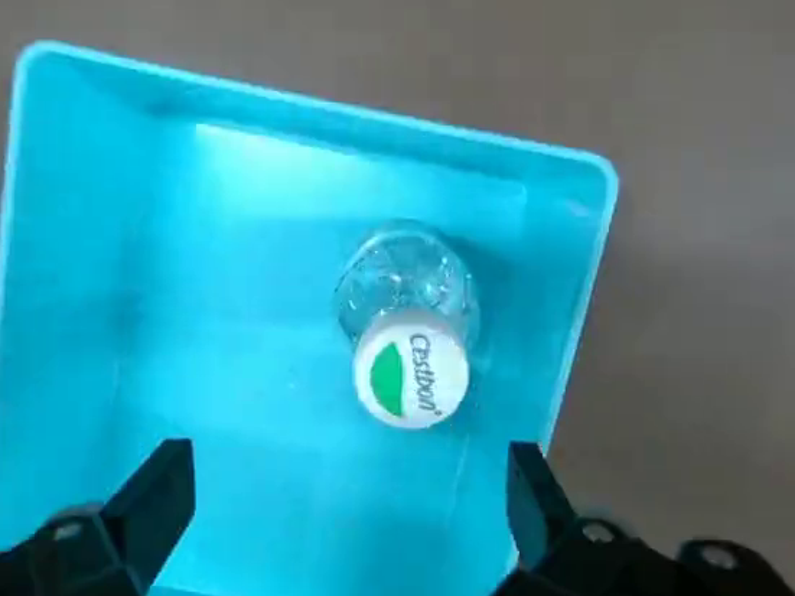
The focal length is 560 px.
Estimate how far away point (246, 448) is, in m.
0.346
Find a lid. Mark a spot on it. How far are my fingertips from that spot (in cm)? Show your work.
Where the fingertips would meet: at (353, 452), depth ~ 15.6 cm
Lid: at (411, 360), depth ~ 14.8 cm
Ahead = object depth - fingertip depth = 14.8 - 15.6 = -0.8 cm
Right of the fingertips ~ 1.6 cm
Down from the fingertips ~ -2.7 cm
Total distance = sqrt(ahead**2 + right**2 + down**2) = sqrt((-0.8)**2 + 1.6**2 + (-2.7)**2) = 3.2 cm
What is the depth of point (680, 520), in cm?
35.0
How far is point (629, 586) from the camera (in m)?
0.088
